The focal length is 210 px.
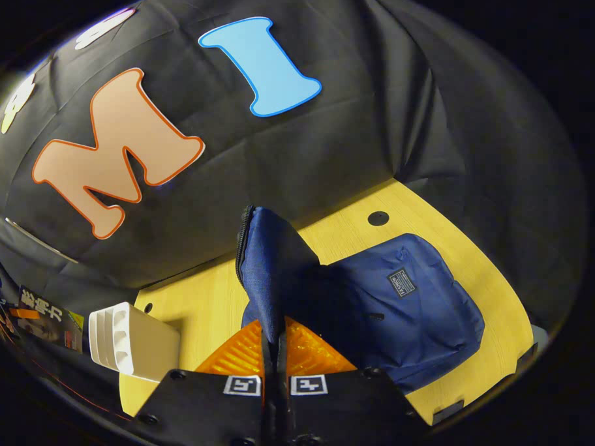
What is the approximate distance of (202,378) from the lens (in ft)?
0.181

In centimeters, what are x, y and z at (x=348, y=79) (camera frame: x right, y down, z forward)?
(12.3, -35.7, 34.9)

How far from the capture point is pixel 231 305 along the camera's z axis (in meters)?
0.466

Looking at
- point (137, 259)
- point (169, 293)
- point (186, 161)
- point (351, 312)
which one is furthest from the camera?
point (169, 293)

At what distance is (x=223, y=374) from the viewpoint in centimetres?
6.4

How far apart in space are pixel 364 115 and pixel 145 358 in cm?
81.3

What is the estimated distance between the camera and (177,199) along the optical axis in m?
0.404

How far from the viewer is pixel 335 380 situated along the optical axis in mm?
59

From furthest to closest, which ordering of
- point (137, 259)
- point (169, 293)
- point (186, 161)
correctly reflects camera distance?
point (169, 293)
point (137, 259)
point (186, 161)

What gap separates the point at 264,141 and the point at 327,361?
1.397 feet

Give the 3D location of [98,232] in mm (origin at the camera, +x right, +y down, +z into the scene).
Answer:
(-482, 23, 340)

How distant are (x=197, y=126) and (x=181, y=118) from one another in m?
0.038

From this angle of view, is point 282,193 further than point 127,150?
Yes

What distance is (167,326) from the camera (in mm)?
421

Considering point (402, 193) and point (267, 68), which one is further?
point (402, 193)

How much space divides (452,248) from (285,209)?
409 millimetres

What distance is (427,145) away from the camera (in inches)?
19.14

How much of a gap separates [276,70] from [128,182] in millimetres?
399

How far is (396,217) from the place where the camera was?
491 millimetres

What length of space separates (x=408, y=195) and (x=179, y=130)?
591 millimetres

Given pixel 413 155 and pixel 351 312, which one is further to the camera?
pixel 413 155

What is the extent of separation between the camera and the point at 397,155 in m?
0.503

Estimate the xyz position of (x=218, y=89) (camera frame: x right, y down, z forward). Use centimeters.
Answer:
(-14.2, -29.4, 30.4)
